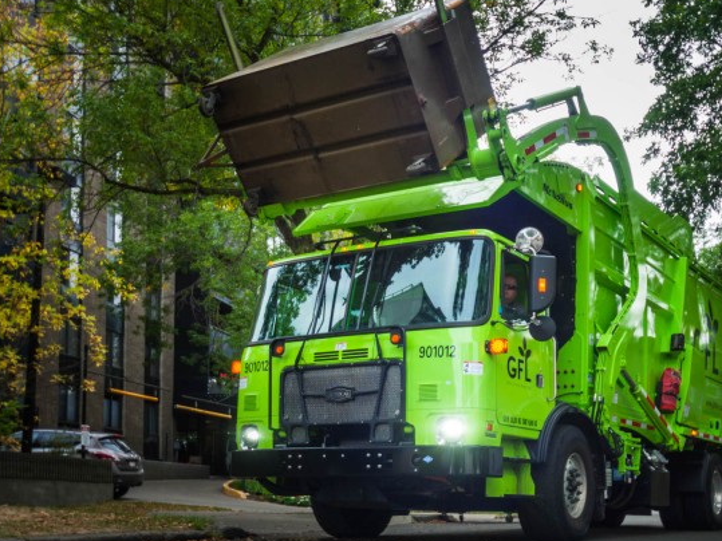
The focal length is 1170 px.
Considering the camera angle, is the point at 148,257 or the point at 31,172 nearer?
the point at 31,172

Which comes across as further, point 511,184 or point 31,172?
point 31,172

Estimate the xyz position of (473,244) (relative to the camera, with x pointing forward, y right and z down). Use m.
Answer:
(9.90, 0.96, -0.22)

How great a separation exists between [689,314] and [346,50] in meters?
5.81

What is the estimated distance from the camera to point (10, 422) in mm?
16850

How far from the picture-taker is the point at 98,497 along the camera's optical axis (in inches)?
748

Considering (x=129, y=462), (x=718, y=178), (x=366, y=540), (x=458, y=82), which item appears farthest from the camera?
(x=129, y=462)

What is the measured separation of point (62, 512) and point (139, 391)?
33.9m

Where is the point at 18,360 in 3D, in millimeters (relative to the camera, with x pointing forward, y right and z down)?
(21269, -6079, 1606)

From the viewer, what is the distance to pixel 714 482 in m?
14.4

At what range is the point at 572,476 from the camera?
10.6 meters

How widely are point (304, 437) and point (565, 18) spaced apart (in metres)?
9.92

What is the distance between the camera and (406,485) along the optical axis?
1017 centimetres

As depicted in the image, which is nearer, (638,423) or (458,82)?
(458,82)

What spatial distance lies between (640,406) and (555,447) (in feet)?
6.86

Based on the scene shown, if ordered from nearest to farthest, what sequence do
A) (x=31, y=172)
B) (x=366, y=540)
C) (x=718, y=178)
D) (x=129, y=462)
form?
(x=366, y=540), (x=718, y=178), (x=31, y=172), (x=129, y=462)

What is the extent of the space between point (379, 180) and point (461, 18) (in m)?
1.57

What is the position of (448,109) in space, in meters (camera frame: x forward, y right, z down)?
(9.83, 0.74, -1.37)

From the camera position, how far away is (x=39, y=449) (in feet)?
78.0

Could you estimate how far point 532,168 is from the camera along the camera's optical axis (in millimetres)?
10414

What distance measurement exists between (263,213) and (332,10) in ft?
24.3

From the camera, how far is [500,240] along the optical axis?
9.94 meters

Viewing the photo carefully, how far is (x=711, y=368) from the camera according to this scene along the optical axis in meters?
14.1
